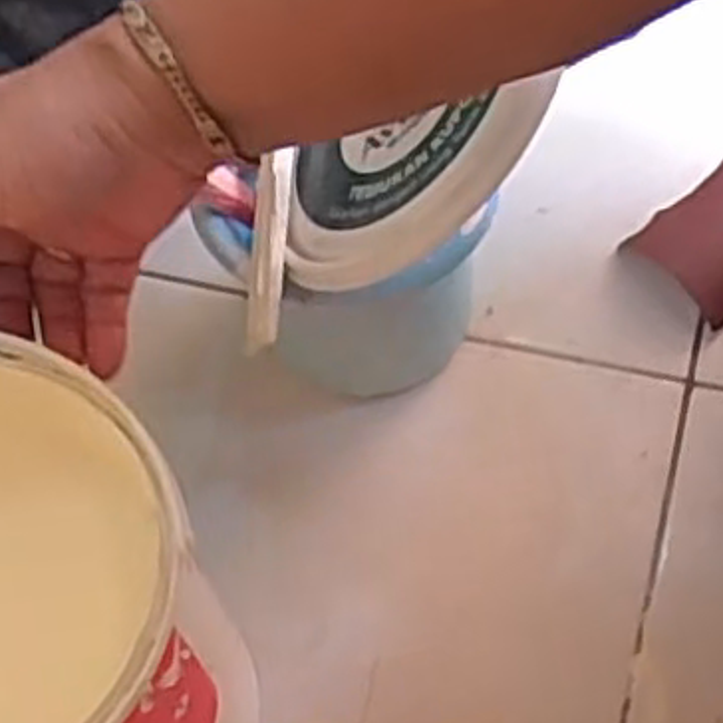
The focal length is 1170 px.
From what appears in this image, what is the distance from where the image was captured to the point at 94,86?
0.40 m

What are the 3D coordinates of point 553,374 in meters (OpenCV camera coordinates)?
(0.106, 0.008, 0.637)

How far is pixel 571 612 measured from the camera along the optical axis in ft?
1.84

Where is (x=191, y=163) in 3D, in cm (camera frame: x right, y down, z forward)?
(-5.7, -6.6, 42.9)

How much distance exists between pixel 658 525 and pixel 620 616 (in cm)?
5.4

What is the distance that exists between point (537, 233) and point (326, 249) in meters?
0.21

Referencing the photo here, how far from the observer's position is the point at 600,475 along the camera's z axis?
1.968 ft

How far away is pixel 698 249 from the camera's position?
65.4cm

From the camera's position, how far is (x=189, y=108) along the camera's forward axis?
0.41m

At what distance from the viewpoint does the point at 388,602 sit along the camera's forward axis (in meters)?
0.57

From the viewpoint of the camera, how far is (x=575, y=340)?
2.120 feet

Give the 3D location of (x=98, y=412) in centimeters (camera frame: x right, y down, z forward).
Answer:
(-9.5, 2.0, 44.5)

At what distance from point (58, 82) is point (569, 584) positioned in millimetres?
324

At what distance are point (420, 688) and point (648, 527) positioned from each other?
0.14 meters

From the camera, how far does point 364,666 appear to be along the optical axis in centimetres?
55.0

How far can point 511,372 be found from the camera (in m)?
0.64

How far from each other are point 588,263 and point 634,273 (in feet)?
0.09
